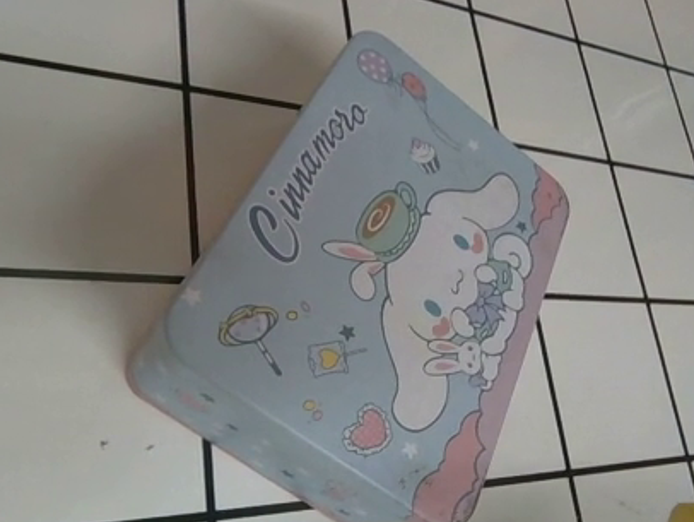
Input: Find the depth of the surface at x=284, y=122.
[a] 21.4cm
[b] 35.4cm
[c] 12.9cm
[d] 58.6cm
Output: b
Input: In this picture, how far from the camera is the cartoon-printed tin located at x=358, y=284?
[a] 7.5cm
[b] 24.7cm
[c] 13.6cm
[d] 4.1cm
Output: b
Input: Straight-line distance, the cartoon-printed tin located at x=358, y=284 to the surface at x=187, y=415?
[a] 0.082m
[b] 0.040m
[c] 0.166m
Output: a
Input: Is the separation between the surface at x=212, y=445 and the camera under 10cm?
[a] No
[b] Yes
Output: a
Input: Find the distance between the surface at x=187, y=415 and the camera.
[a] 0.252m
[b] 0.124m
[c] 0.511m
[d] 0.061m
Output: a
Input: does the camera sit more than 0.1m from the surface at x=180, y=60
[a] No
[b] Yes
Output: b
